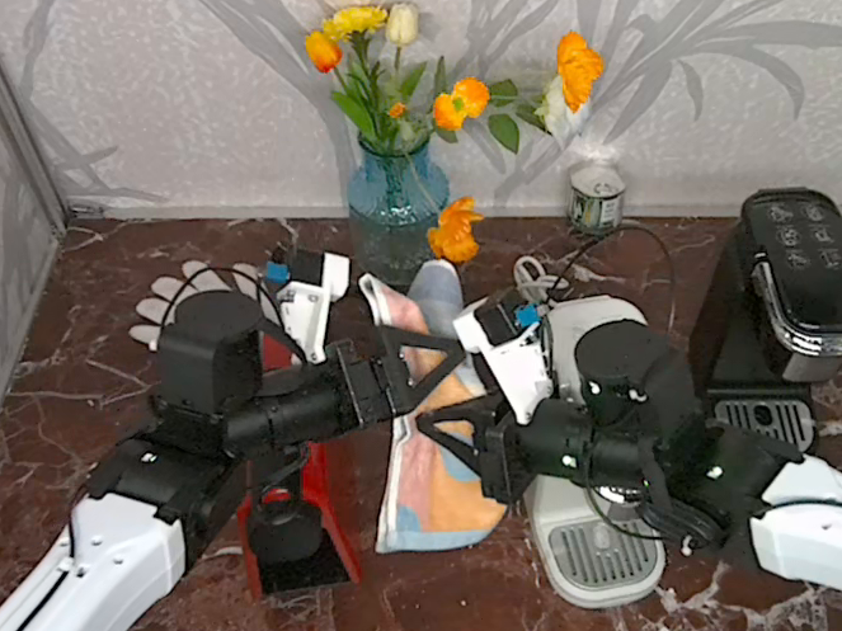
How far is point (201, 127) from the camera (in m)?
1.173
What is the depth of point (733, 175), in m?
1.242
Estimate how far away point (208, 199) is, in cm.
126.3
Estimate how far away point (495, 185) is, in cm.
124.3
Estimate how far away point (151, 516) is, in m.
0.554
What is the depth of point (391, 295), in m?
0.739
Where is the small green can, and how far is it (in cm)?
(597, 196), 118.0 cm
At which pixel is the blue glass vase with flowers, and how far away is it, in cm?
(401, 221), 107.8 cm
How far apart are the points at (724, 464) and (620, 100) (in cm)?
64.7
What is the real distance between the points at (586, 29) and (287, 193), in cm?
45.4
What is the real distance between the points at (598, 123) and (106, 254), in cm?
65.1
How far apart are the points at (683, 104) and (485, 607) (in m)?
0.644
